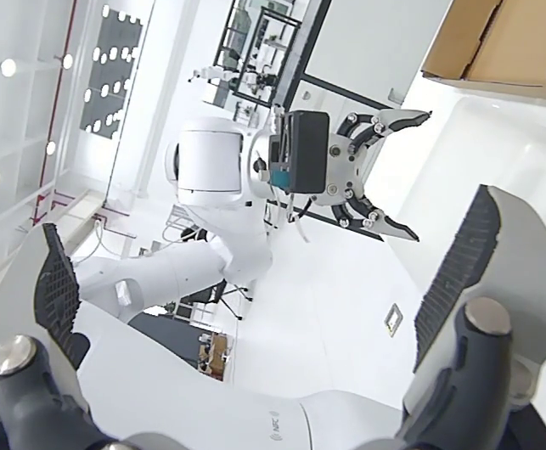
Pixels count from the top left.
Is the surface at column 92, row 126 or the surface at column 220, row 345 the nearer one?
[A] the surface at column 92, row 126
[B] the surface at column 220, row 345
[B] the surface at column 220, row 345
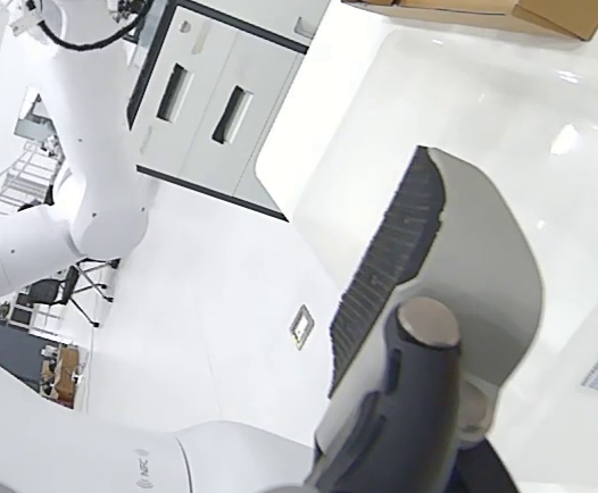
Is the surface at column 192, row 215 or the surface at column 270, row 75 the nearer one?
[A] the surface at column 192, row 215
[B] the surface at column 270, row 75
[B] the surface at column 270, row 75
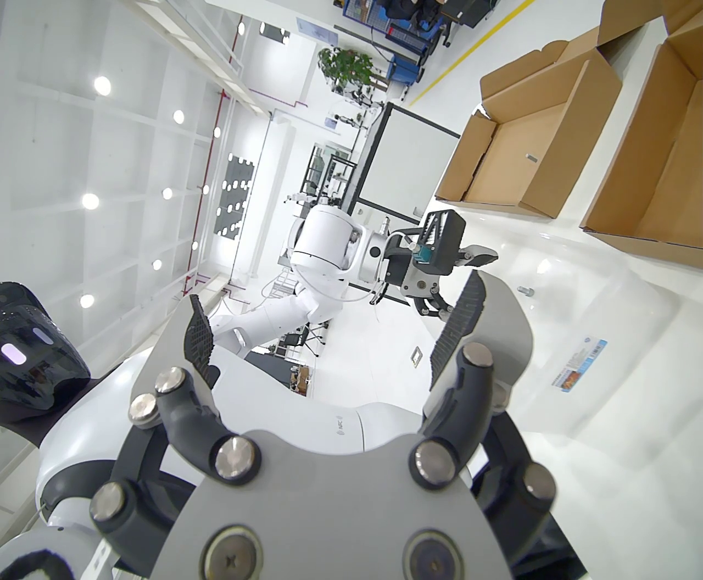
Is the surface at column 598, row 66 or the surface at column 259, row 23 the nearer one?
[A] the surface at column 259, row 23
[B] the surface at column 598, row 66
[B] the surface at column 598, row 66
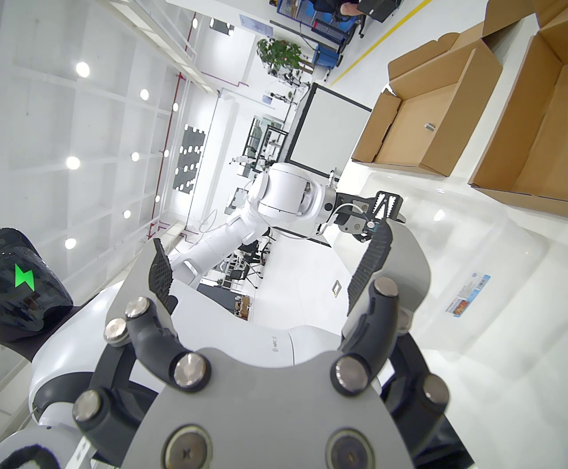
Is the surface at column 208, row 27 or the surface at column 61, row 240 the nearer one?
[A] the surface at column 61, row 240
[B] the surface at column 208, row 27
[A] the surface at column 61, row 240
